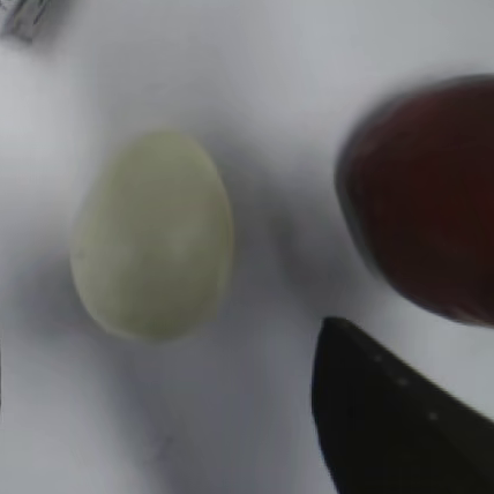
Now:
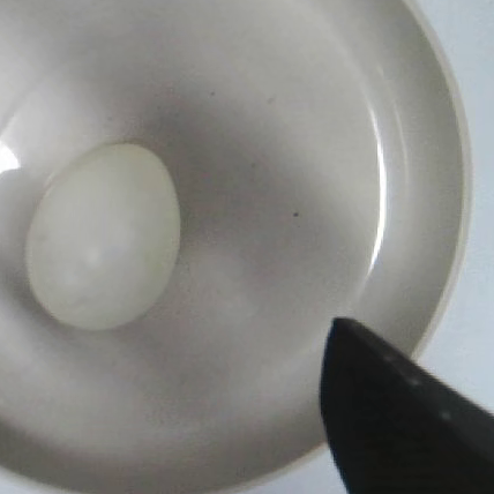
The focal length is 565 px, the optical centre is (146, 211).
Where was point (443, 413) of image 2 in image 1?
on the gripper
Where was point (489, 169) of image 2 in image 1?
out of view
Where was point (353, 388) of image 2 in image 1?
on the gripper
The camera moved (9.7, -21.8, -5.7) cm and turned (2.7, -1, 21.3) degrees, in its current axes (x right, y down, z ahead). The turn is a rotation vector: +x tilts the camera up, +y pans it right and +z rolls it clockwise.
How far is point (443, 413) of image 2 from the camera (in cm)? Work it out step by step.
In image 1: it moves with the camera, so can't triangulate
Depth: about 8.2 cm
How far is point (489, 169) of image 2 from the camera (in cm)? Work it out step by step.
In image 1: out of view, so can't triangulate
Depth: about 22.7 cm
